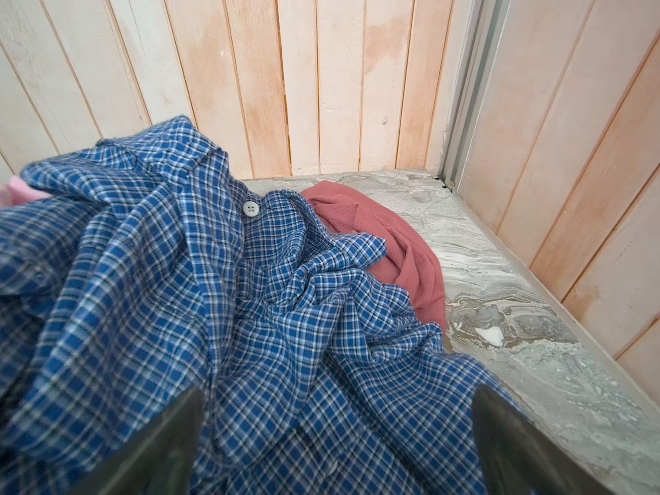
Distance of pixel x=272, y=402 from the lens in centimeters?
13.3cm
Which of pixel x=567, y=16 and pixel x=114, y=48 is at the greater distance from the camera?
pixel x=114, y=48
Pick the nearer of pixel x=218, y=434 and pixel x=657, y=53.
pixel x=218, y=434
Pixel x=657, y=53 is how far from pixel x=478, y=244 in centimeters?
20.1cm
How far off is pixel x=478, y=244 from whoever took this picture in centimeters?
31.9cm
I'd like the distance from the camera to pixel x=331, y=48. In centimeters, please.
39.3cm
Report the point-to-point distance between pixel x=567, y=16 and pixel x=218, y=434. In centimeters, please.
45.4cm
